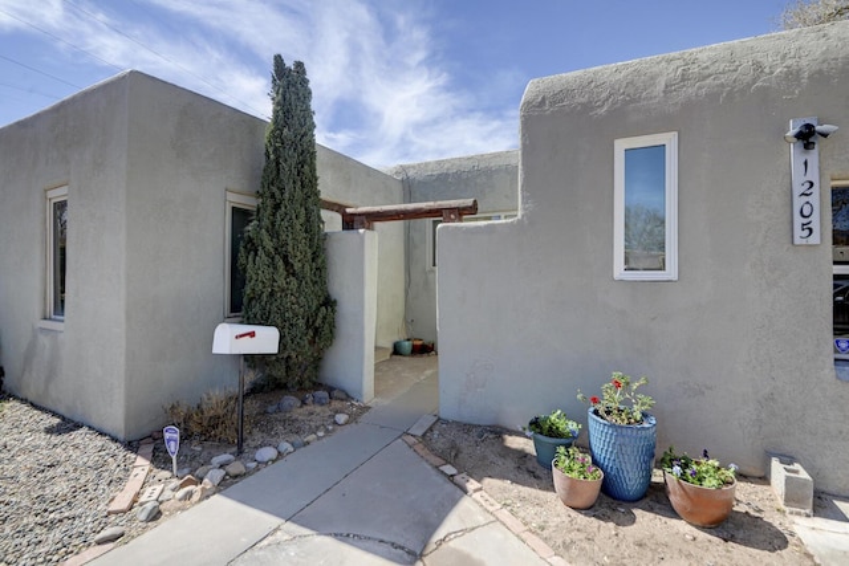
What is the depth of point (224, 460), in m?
4.84
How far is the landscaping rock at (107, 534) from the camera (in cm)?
353.2
